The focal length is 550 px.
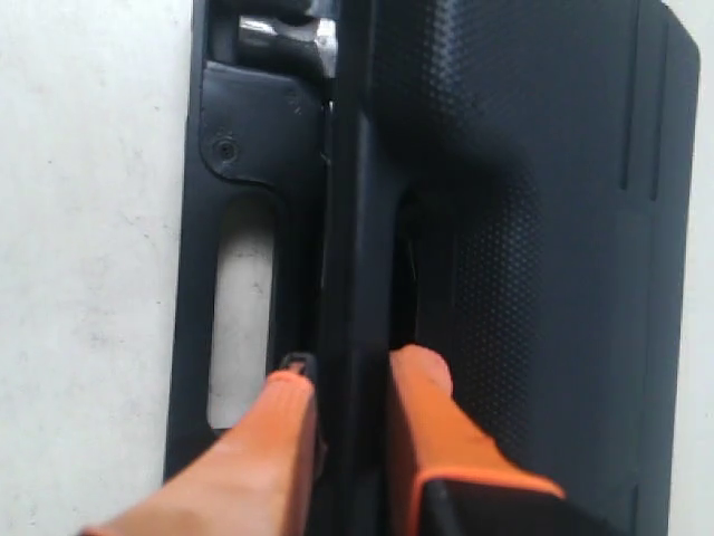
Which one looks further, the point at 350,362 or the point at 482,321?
the point at 482,321

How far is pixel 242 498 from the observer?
0.214 feet

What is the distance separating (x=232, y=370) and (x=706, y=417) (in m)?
0.28

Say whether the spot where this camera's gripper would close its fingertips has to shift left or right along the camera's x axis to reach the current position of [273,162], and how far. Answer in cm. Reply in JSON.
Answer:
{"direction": "left", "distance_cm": 3.0}

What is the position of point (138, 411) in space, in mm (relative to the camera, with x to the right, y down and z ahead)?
(-85, 65, 218)

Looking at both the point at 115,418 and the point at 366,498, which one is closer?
the point at 366,498

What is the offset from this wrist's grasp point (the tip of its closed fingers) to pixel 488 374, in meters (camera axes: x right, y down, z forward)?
(0.035, 0.002, 0.023)

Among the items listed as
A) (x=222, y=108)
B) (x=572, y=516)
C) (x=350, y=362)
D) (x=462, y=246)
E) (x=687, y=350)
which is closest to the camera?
(x=572, y=516)

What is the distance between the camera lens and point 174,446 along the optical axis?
8.04 inches

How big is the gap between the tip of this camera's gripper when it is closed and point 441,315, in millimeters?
35

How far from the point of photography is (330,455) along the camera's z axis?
110 millimetres

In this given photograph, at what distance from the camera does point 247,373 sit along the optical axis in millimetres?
227

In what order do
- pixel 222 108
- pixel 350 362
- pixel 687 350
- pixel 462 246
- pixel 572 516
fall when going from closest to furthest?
pixel 572 516 < pixel 350 362 < pixel 462 246 < pixel 222 108 < pixel 687 350

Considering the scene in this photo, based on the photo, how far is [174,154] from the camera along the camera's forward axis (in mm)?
222

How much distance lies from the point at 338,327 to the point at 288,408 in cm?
2.5

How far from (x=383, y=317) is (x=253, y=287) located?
0.12 metres

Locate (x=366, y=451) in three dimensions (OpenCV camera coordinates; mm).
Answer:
(2, 42, 111)

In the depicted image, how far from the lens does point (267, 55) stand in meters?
0.21

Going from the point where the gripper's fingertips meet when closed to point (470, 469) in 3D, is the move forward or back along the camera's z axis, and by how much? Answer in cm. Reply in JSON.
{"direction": "back", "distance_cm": 4.6}

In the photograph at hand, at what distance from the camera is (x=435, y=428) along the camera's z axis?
8.5 cm

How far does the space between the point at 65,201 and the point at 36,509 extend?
115 mm

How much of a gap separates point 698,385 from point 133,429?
1.021ft

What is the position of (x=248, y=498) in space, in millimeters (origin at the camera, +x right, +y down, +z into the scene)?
(-13, 30, 65)

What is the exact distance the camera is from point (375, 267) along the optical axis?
0.11 meters

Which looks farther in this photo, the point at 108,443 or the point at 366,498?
the point at 108,443

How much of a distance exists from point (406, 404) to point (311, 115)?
0.473 feet

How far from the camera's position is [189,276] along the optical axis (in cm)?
20.4
